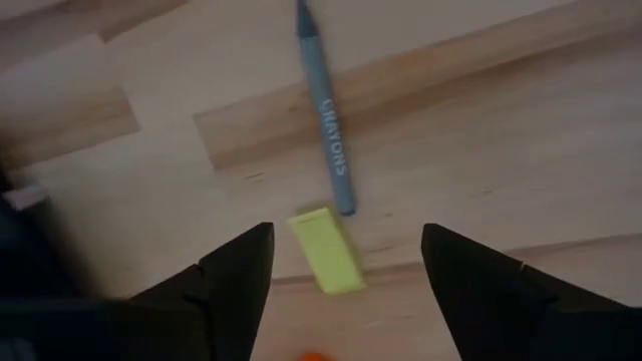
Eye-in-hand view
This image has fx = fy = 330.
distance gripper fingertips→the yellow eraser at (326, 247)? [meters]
~0.048m
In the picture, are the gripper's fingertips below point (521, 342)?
No
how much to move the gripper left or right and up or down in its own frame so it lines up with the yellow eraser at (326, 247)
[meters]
Left 0.009m / down 0.027m
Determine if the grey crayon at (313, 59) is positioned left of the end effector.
Yes
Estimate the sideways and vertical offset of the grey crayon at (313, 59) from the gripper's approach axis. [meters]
Left 0.014m / up 0.058m
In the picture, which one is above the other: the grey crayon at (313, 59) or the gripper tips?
The grey crayon at (313, 59)
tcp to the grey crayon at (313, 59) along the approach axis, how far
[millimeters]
~40mm
